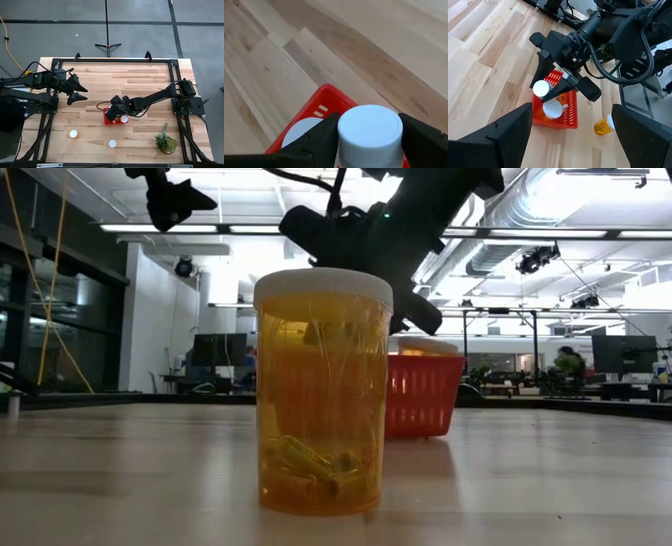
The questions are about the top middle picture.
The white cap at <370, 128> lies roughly 2.4 centimeters from the fingertips.
